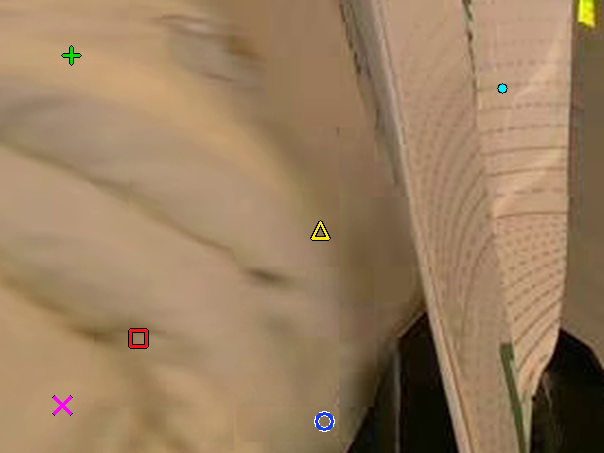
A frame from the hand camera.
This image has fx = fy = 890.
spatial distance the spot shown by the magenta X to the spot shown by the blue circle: 12.4 cm
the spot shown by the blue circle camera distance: 41.7 cm
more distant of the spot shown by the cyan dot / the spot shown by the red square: the spot shown by the red square
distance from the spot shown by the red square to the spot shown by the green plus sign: 15.5 cm
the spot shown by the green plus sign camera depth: 48.7 cm
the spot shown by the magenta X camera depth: 43.5 cm
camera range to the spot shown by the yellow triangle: 45.4 cm
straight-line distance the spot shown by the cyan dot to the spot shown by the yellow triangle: 35.4 cm
